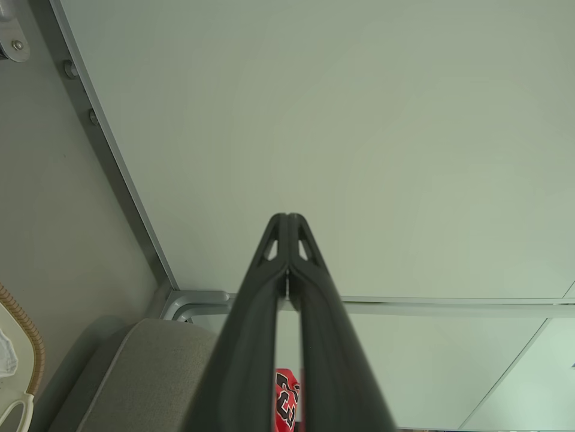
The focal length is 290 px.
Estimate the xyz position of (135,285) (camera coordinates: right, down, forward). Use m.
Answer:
(-0.430, 0.197, 0.814)

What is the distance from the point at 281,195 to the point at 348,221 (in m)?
0.172

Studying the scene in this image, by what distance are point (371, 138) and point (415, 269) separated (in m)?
0.394

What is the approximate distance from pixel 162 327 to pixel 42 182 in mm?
400

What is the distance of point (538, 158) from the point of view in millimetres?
556

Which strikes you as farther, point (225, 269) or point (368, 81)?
point (225, 269)

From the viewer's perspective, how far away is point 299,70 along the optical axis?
0.511m

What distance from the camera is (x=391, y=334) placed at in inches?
36.38

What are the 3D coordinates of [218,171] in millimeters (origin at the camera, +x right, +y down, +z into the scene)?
(-155, -102, 649)

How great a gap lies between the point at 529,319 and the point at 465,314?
18.4cm

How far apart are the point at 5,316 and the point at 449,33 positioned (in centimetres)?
74.8

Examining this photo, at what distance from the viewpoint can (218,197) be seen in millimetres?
692

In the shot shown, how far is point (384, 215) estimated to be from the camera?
68.3cm

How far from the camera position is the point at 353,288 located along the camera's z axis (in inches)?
33.43

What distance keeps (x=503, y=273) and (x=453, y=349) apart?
33.6cm

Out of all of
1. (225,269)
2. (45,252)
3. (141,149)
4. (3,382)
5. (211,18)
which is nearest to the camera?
(3,382)

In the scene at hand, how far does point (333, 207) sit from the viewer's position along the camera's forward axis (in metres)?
0.684

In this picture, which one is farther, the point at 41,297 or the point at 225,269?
the point at 225,269

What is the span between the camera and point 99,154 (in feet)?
2.203

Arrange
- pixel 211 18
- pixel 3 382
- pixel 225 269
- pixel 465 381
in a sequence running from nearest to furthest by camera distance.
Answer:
pixel 3 382, pixel 211 18, pixel 225 269, pixel 465 381

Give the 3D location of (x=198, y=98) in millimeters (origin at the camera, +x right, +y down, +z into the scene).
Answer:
(-172, -230, 552)

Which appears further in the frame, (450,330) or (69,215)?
(450,330)

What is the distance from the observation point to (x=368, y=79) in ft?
1.667
